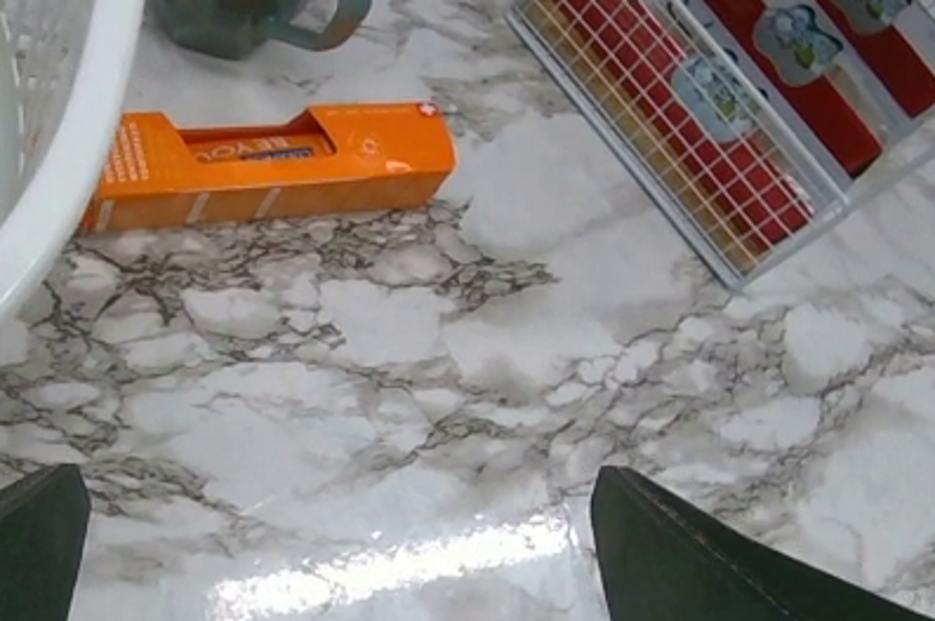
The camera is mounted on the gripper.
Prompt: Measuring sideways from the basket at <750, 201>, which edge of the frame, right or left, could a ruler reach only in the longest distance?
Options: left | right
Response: left

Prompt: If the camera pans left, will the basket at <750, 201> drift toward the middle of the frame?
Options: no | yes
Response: no

